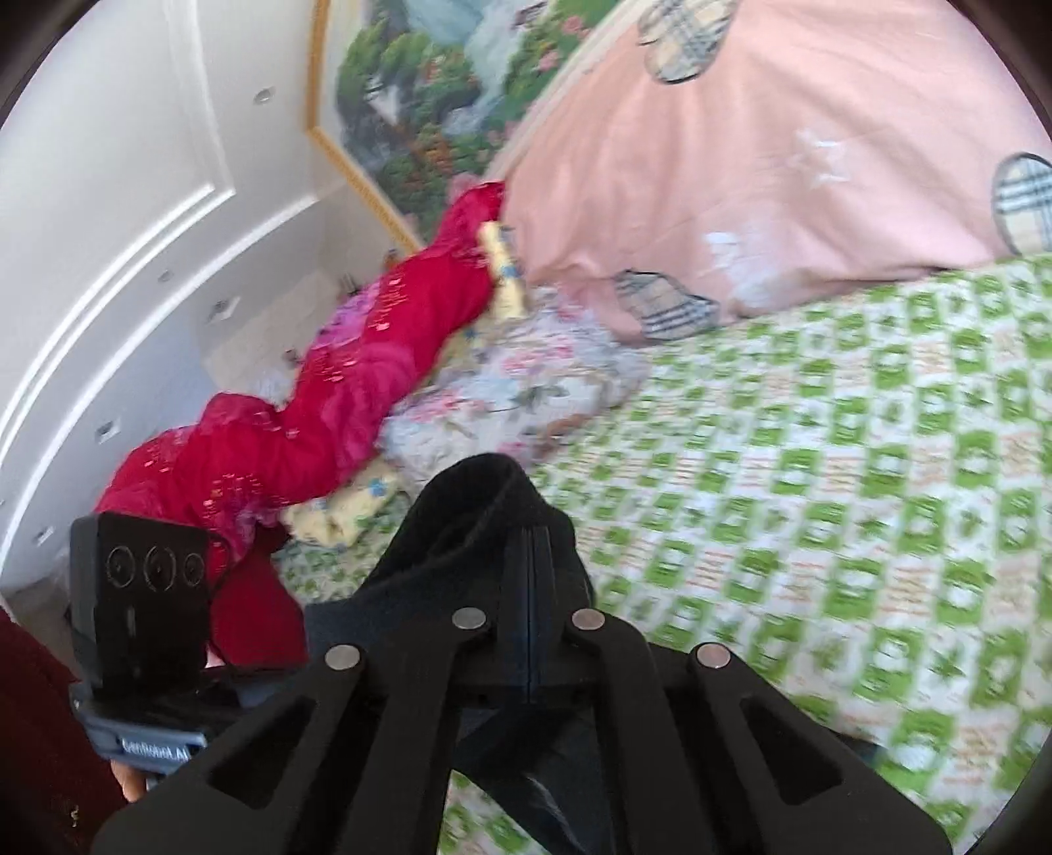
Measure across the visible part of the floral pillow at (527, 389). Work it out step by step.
Physical span ≈ 43.3 cm
Edge pixels: (407, 488), (602, 328)
Span in the image = sqrt((602 - 407)^2 + (488 - 328)^2) = 252 px
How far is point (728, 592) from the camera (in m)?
0.249
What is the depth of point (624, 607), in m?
0.307
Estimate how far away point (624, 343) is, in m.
0.659
